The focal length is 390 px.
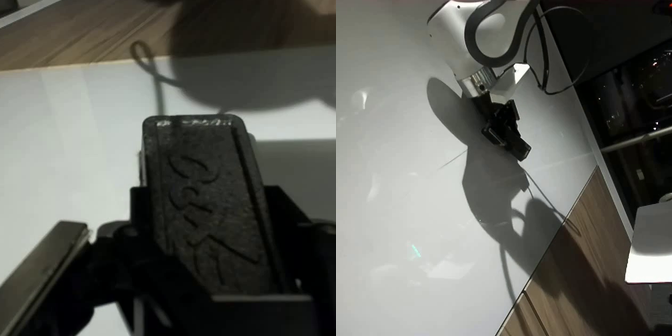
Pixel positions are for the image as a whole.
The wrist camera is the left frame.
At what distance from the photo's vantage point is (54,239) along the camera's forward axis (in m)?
0.116

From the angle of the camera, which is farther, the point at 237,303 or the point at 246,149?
the point at 246,149

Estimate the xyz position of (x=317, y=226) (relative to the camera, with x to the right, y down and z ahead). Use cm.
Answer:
(4.8, 1.9, 13.1)

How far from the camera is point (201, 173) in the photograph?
16.1 cm

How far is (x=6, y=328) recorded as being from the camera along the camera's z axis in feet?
0.268

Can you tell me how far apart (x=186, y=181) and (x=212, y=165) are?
0.046 feet

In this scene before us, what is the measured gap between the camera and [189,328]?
76mm

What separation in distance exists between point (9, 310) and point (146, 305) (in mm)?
32

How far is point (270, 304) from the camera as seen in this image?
9.7 cm

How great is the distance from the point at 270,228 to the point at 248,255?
0.044 ft

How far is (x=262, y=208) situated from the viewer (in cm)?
14.8

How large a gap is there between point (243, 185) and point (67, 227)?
72mm

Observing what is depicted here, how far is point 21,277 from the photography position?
0.098 metres

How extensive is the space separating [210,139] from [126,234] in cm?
6.9

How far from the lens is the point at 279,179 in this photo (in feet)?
0.896

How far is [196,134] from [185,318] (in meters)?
0.106

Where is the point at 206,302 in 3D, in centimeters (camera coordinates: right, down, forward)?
(0.8, 2.9, 8.6)

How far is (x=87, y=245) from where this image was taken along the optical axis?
0.382 ft

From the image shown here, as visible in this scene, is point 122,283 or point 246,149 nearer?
point 122,283

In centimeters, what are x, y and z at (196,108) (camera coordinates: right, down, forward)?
(2.7, -5.9, 39.1)
